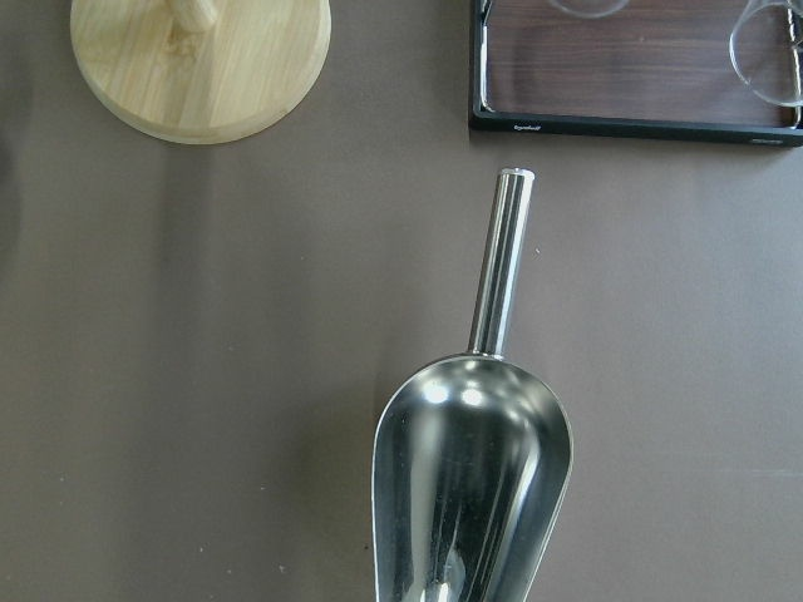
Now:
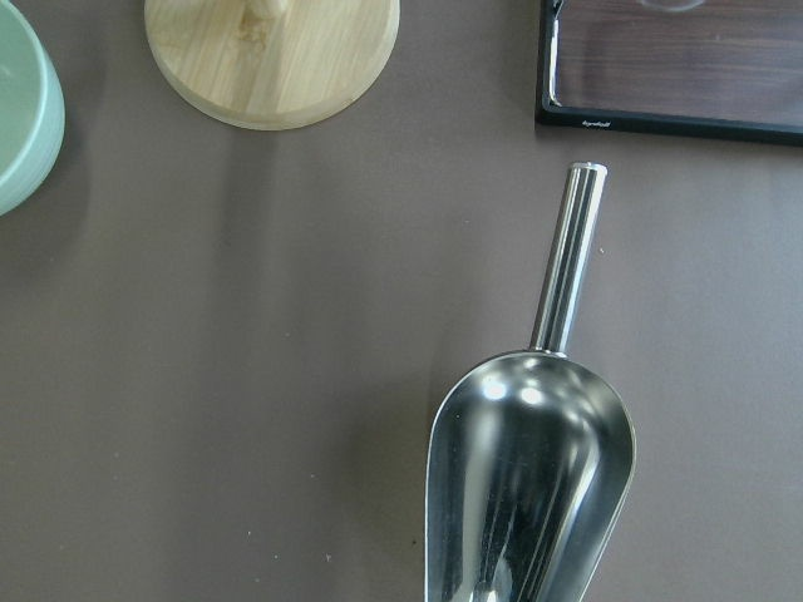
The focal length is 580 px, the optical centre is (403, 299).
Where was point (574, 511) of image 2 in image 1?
[517, 506]
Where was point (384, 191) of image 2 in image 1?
[323, 201]
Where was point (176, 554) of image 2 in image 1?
[127, 576]
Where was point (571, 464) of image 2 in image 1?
[513, 462]
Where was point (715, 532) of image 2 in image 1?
[656, 518]
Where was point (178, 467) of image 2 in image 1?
[126, 488]
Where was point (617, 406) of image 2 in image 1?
[554, 404]
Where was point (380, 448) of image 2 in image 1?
[329, 456]
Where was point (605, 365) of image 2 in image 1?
[544, 363]
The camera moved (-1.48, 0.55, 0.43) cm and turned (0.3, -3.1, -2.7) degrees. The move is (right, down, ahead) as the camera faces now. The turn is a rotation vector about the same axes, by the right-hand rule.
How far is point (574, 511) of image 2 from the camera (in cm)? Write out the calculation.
In image 1: (517, 506)
Lens distortion: small
Without the rotation = (517, 506) rotated by (-0.3, 3.1, 2.7) degrees = (540, 518)
Shift in x = 540 - 574 = -34 px
Pixels from centre = 540 - 403 = 137 px
Depth = (focal length * move right - pixels from centre * move ahead) / shift = (580 * (-1.48) - 137 * 0.43) / (-34) = (-858.4 - 58.91) / (-34) = -917.31 / (-34) = 27.0 cm
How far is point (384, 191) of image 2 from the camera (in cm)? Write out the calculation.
In image 1: (323, 201)
Lens distortion: small
Without the rotation = (323, 201) rotated by (-0.3, 3.1, 2.7) degrees = (359, 202)
Shift in x = 359 - 384 = -25 px
Pixels from centre = 359 - 403 = -44 px
Depth = (focal length * move right - pixels from centre * move ahead) / shift = (580 * (-1.48) - (-44) * 0.43) / (-25) = (-858.4 - (-18.92)) / (-25) = -839.48 / (-25) = 33.6 cm
